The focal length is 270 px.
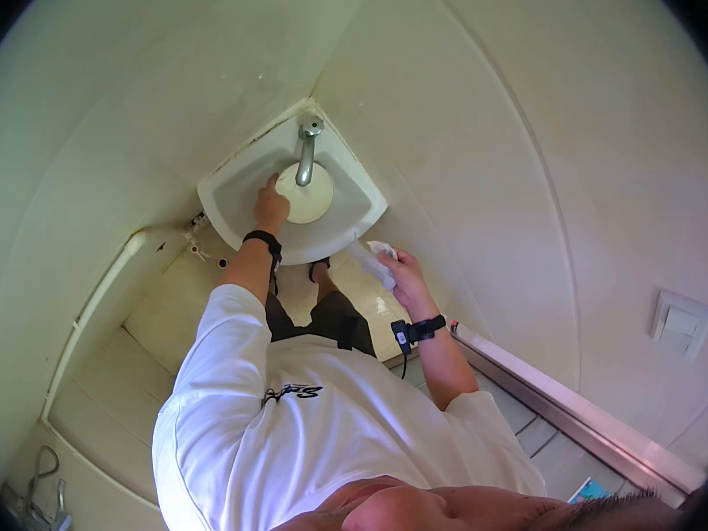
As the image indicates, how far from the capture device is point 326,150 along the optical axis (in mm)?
559

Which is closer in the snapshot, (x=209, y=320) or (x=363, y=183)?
(x=209, y=320)

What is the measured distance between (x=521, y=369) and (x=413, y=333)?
3.272 ft

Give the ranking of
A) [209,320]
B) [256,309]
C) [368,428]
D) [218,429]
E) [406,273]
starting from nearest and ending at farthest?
[218,429], [368,428], [209,320], [256,309], [406,273]

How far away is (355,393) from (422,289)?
0.838 feet

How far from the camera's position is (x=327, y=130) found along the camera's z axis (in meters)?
0.547

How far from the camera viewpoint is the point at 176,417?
0.173 metres

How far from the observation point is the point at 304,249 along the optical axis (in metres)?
0.619

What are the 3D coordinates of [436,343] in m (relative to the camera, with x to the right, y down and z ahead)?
(0.153, 0.143, 0.470)

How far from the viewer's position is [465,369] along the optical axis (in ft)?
1.429

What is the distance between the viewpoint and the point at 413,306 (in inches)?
20.13

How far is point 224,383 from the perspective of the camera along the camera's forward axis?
225 mm

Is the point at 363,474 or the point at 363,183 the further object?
the point at 363,183

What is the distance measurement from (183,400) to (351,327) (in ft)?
1.388

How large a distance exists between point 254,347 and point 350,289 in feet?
3.469

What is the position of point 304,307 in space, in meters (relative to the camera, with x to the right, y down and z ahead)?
(-0.241, 0.208, 1.306)

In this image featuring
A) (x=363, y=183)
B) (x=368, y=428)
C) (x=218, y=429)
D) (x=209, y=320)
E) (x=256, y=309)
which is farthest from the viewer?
(x=363, y=183)

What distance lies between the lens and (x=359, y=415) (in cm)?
27.4

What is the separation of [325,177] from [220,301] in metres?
0.413

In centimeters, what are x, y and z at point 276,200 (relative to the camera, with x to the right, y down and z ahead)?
(-16.6, -14.1, 55.6)

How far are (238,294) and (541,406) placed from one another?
48.10 inches

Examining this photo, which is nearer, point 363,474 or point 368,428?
point 363,474

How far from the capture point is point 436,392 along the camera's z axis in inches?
17.44
